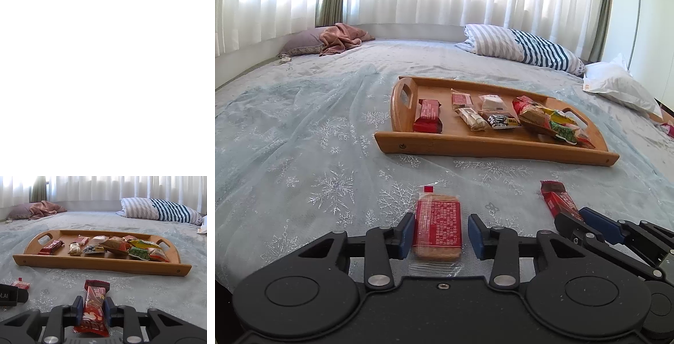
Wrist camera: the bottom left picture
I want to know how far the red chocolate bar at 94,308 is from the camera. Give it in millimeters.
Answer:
125 millimeters.
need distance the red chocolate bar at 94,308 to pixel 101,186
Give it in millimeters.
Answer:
Roughly 1785 millimeters in a straight line.
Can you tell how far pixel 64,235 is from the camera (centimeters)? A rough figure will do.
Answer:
48 centimeters.
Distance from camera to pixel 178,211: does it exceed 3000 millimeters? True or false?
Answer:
False.
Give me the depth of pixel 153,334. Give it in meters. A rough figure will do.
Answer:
That's 0.07 meters.
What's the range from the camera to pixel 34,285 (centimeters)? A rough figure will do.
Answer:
Approximately 21 centimeters.
